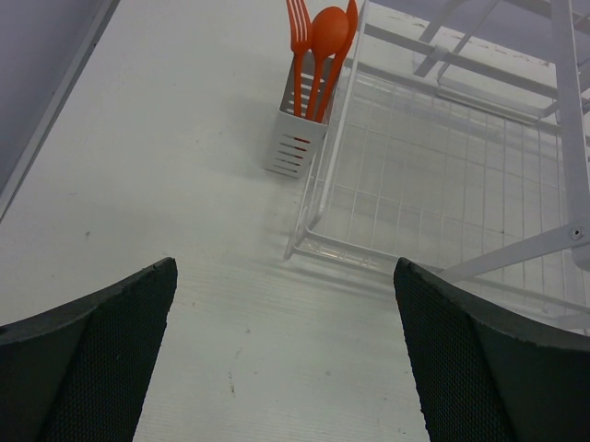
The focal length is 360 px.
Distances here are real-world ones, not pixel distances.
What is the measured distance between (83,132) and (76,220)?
107 millimetres

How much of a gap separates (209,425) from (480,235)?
1.250ft

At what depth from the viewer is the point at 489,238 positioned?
0.458 m

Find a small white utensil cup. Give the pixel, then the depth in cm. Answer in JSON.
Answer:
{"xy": [296, 138], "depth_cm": 34.9}

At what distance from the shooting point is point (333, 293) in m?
0.395

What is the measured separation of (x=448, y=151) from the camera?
493 millimetres

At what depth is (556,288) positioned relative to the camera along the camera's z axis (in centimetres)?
45.2

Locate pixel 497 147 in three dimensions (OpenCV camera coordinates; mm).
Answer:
(283, -110, 513)

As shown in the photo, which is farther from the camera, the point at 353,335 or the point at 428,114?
the point at 428,114

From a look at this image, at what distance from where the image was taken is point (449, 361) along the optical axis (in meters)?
0.093

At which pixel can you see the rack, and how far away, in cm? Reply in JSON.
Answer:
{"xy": [442, 183], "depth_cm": 47.3}

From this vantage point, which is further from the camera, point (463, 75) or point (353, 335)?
point (463, 75)

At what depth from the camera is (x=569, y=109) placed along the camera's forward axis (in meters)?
0.225

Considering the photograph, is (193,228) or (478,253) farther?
(478,253)

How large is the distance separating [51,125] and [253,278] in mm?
289

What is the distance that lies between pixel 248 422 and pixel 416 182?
0.337 meters

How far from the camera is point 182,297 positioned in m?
0.363

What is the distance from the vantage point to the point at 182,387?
0.336m

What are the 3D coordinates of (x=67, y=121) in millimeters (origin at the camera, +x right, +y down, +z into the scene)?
(-264, -117, 402)
